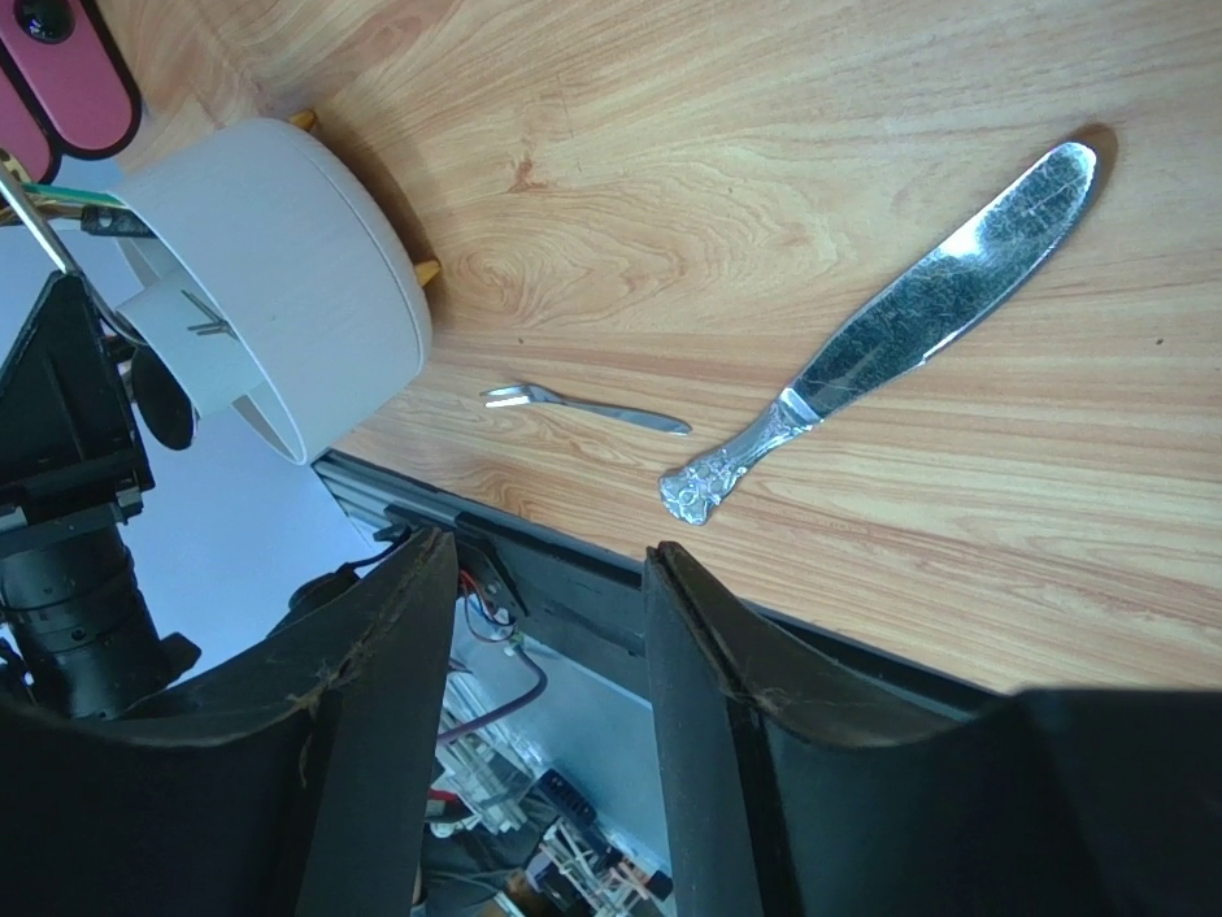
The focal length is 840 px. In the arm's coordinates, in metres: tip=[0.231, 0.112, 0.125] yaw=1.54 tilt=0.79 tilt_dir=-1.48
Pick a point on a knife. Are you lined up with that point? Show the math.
Knife: at (900, 324)
Going straight down, the gripper lands at: (898, 231)
Error right in the picture ≈ 0.011 m
Error up in the picture ≈ -0.021 m
Picture right, in the arm's axes = (cos(yaw), sin(yaw)) = (cos(1.54), sin(1.54)) = (0.031, 1.000)
Picture up, in the arm's axes = (-sin(yaw), cos(yaw)) = (-1.000, 0.031)
Move = error right × picture right + error up × picture up = 0.011 × (0.031, 1.000) + (-0.021) × (-1.000, 0.031) = (0.021, 0.010) m
Goal = tip + move = (0.231, 0.112) + (0.021, 0.010) = (0.252, 0.122) m
Length of the move = √(0.021² + 0.010²) = 0.023 m
Lined up (within 0.02 m)? 0.023 ≥ 0.02, so no
